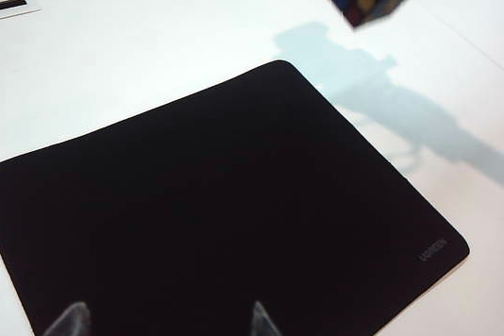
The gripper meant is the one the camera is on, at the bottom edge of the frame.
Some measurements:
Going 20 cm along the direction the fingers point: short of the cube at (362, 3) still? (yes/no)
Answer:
Yes.
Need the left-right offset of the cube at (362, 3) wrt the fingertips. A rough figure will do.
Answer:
14 cm right.
